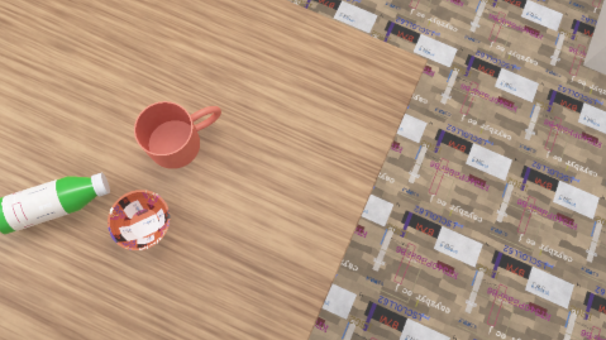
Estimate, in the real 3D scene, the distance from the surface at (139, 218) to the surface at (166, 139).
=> 118 mm
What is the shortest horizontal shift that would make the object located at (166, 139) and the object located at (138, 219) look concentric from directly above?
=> 120 mm
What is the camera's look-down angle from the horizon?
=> 75°
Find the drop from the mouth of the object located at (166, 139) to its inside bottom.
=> 67 mm
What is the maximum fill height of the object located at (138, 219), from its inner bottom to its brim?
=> 31 mm
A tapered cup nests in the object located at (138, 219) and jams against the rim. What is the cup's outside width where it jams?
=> 75 mm
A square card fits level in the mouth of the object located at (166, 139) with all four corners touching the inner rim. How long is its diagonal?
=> 73 mm
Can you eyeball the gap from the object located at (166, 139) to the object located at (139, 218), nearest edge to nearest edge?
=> 42 mm
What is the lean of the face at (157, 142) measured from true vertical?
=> 89°
